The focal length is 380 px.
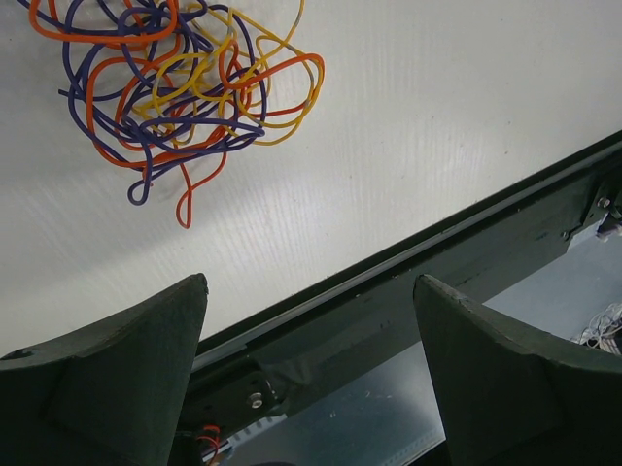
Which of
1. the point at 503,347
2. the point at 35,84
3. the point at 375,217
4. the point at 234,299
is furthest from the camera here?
the point at 375,217

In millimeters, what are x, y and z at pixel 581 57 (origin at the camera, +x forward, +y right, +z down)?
(290, 206, -140)

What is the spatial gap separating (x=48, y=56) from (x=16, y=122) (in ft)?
0.096

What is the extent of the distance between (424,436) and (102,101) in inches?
27.23

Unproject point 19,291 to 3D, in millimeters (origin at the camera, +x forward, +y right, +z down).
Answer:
(187, -146, 26)

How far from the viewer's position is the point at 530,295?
1.704 feet

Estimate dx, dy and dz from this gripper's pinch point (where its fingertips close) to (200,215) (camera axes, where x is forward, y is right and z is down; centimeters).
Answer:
(6.1, -6.1, -3.0)

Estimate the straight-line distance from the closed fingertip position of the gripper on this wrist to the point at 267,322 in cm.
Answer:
15.2

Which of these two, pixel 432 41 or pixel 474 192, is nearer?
pixel 432 41

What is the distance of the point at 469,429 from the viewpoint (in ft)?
0.319

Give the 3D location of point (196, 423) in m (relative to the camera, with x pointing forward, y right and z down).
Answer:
(0.312, -0.097, 0.153)

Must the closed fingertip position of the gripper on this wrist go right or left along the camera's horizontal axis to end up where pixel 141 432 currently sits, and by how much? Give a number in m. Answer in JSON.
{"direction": "left", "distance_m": 0.041}

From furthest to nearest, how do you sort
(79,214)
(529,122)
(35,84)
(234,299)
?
1. (529,122)
2. (234,299)
3. (79,214)
4. (35,84)

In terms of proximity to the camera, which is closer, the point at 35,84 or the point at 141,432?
the point at 141,432

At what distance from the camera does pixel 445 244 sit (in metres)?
0.348

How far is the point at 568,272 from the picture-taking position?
21.31 inches

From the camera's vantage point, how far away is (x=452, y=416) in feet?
0.360

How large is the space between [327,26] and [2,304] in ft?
0.688

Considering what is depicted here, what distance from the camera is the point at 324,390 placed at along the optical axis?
38.6 cm

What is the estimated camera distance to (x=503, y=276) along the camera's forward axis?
0.438m

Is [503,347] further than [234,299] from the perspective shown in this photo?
No

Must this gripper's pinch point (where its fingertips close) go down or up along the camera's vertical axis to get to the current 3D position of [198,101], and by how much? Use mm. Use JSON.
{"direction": "up", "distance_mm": 79}

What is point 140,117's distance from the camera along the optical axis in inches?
6.39

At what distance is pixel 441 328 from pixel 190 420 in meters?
0.262

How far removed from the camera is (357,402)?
0.441 metres

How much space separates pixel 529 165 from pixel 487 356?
31.2 cm

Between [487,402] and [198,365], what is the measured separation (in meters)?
0.236
